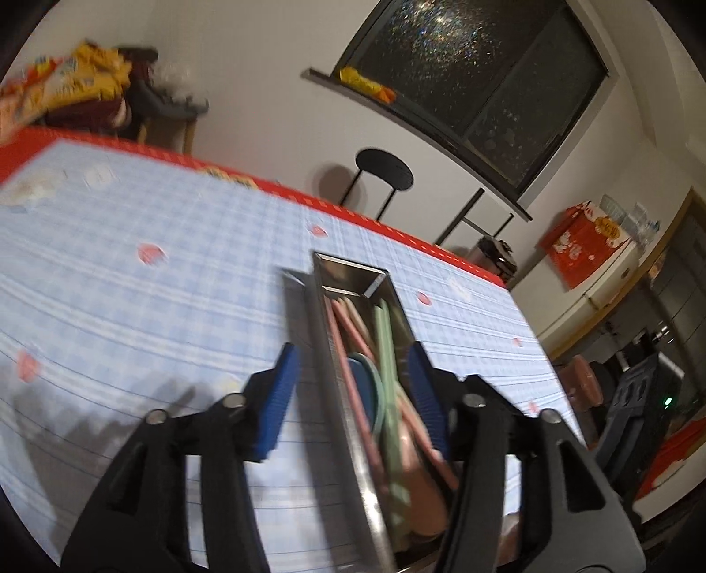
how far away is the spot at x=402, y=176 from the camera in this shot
approx. 98.6cm
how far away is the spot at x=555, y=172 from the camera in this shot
approx. 129.0cm
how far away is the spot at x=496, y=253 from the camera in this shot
approx. 123.5cm
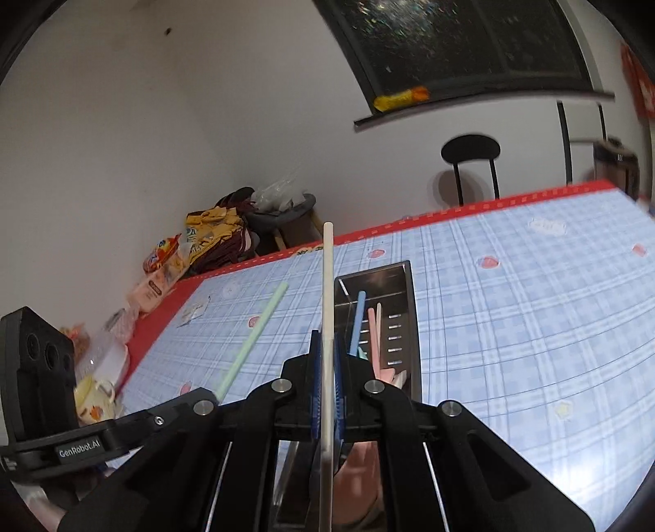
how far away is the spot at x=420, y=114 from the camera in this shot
approx. 88.4cm
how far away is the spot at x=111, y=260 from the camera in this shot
approx. 66.2cm
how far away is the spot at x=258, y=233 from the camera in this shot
approx. 103.7cm
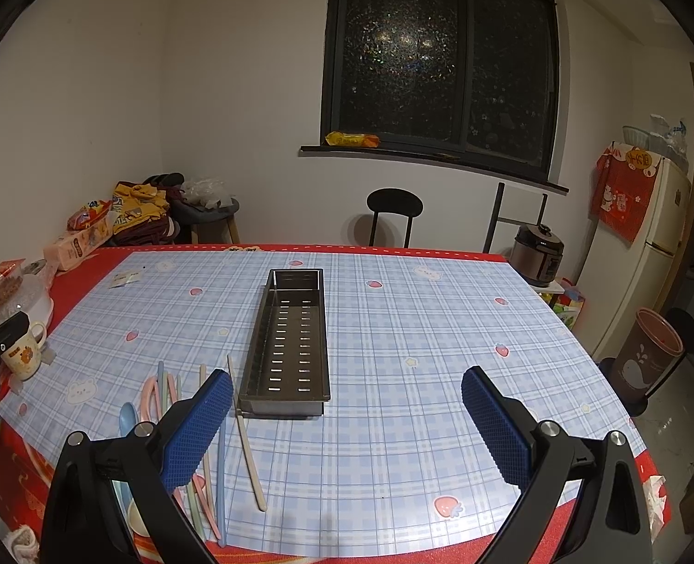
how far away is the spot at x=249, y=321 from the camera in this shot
approx. 44.2cm
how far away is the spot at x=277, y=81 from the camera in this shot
approx. 106.4cm
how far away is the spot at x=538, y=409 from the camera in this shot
approx. 29.6cm
